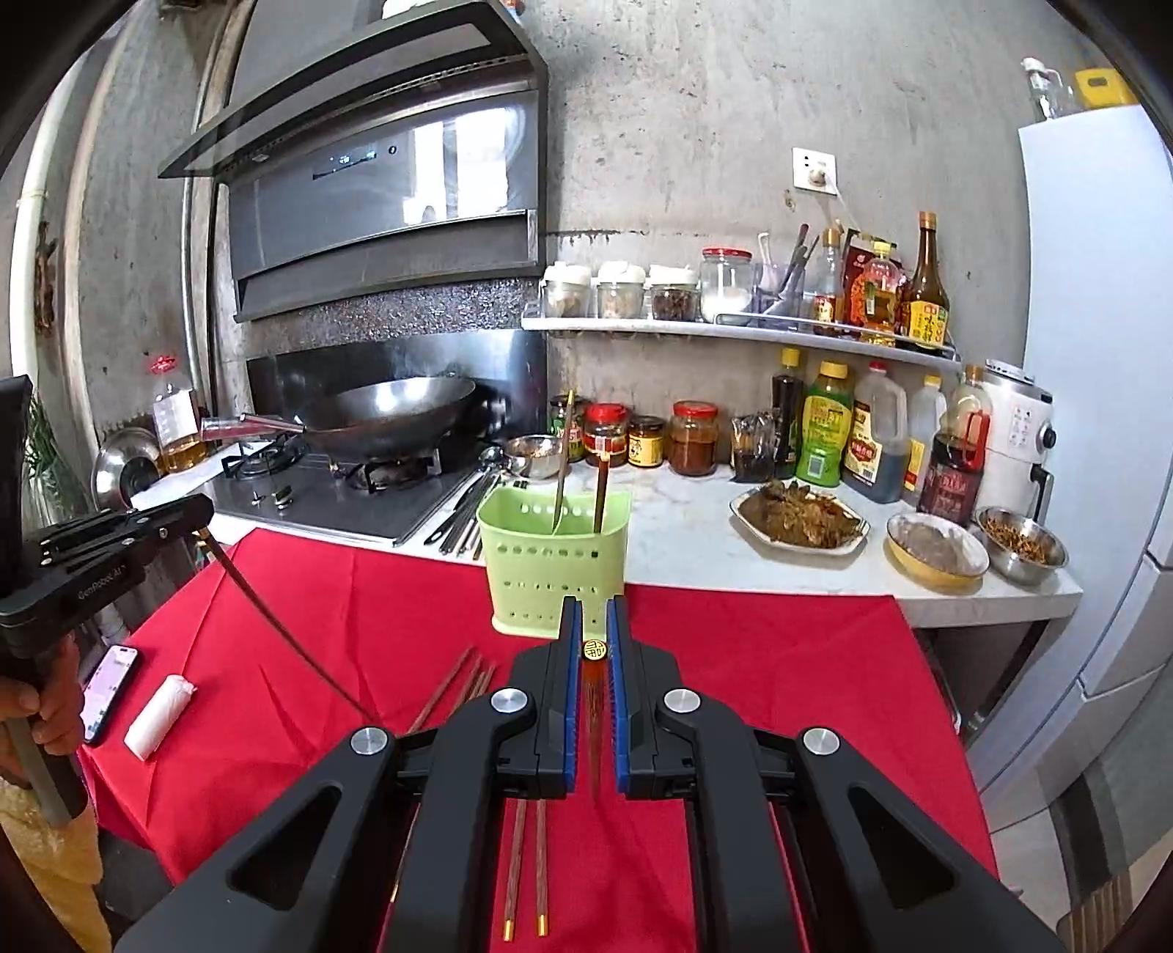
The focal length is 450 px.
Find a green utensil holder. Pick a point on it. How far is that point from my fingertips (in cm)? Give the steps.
Where the fingertips would meet: at (595, 624), depth ≈ 12.9 cm
Green utensil holder: at (535, 567), depth ≈ 42.0 cm
Forward = object depth − fingertip depth = 42.0 − 12.9 = 29.1 cm
Right of the fingertips ≈ -5.4 cm
Down from the fingertips ≈ 2.7 cm
Distance = √(forward² + right² + down²) = √(29.1² + (-5.4)² + 2.7²) = 29.7 cm
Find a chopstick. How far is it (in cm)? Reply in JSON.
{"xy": [519, 819], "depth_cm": 27.0}
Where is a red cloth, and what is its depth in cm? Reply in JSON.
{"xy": [388, 623], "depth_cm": 46.4}
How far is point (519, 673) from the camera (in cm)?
9.0
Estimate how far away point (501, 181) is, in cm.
67.9
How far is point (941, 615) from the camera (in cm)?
48.5
